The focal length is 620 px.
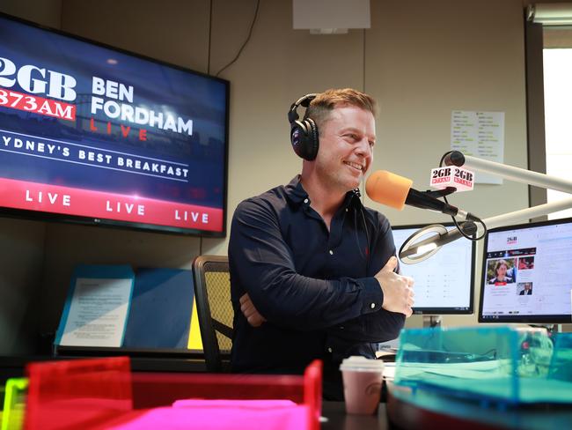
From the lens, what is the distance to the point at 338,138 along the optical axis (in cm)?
180

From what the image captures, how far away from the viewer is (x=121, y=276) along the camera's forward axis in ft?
8.77

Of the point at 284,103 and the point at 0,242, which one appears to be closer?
the point at 0,242

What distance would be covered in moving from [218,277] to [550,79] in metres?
2.27

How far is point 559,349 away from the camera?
93 cm

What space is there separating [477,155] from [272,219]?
150 centimetres

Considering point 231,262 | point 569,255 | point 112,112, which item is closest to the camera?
point 231,262

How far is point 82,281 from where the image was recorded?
2.64m

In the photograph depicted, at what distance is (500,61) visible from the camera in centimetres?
292

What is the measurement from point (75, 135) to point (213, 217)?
69cm

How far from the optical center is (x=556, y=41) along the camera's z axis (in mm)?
3088

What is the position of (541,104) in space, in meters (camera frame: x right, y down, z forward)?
(1.19, -0.51, 2.87)

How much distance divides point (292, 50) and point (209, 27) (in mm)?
418

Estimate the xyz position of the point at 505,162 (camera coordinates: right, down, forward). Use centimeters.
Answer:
(102, -24, 286)

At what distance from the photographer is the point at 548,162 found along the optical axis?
305 centimetres

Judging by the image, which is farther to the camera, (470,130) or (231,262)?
(470,130)

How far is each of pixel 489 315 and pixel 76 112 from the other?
178cm

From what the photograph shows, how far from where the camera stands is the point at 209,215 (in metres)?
2.77

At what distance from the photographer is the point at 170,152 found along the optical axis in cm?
269

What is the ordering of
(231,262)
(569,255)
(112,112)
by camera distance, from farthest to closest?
1. (112,112)
2. (569,255)
3. (231,262)

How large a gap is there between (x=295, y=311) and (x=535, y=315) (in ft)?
3.52

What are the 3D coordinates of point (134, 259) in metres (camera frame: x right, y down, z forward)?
(-0.69, 0.20, 2.80)

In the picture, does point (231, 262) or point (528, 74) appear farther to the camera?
point (528, 74)
